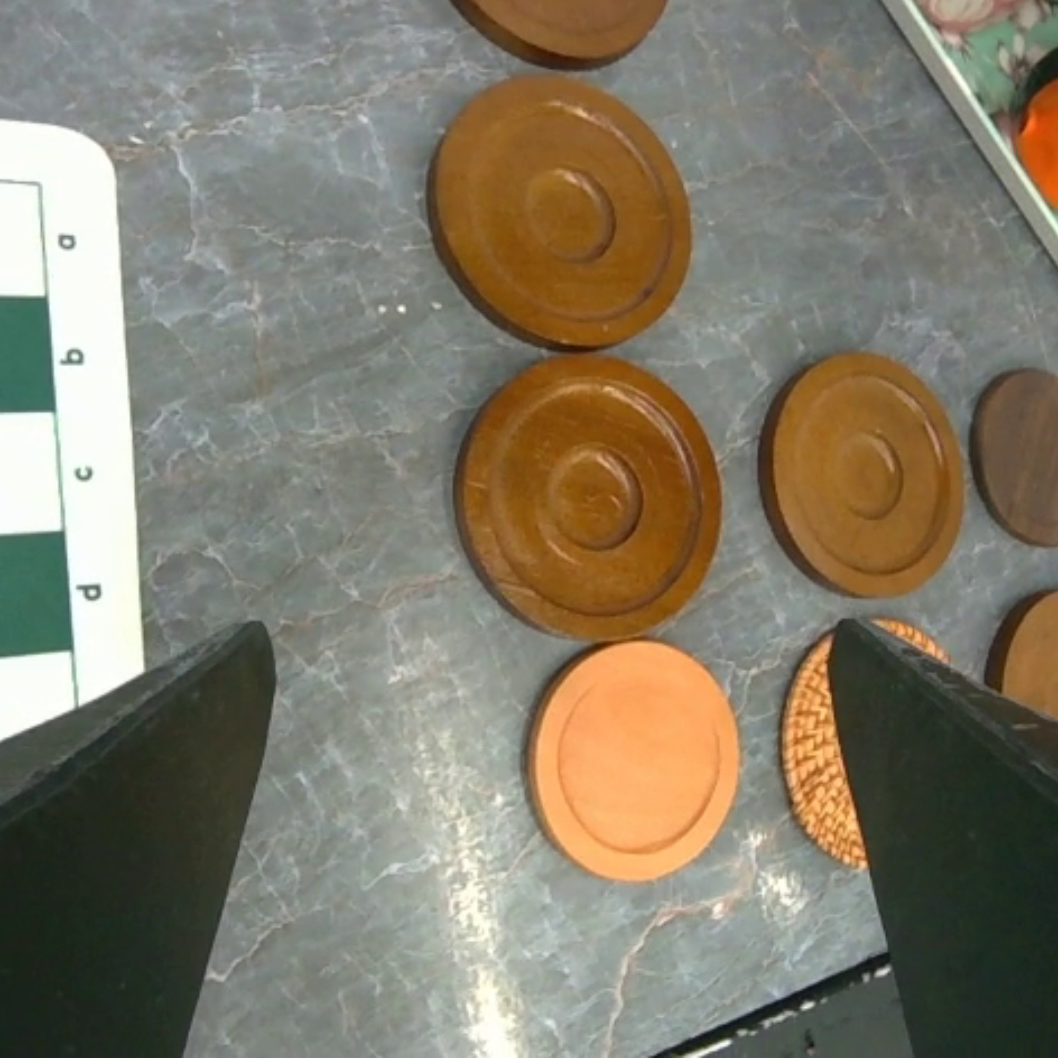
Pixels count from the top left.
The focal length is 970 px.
Edge to edge, how wide is the ringed wood coaster seen at [557, 189]?
A) 4 in
B) 2 in
C) 7 in
D) 1 in
A) 4 in

If I drew a straight line from the orange coaster seen at [814, 760] to the ringed wood coaster seen at [557, 189], how long would it be?
A) 10 in
B) 19 in
A) 10 in

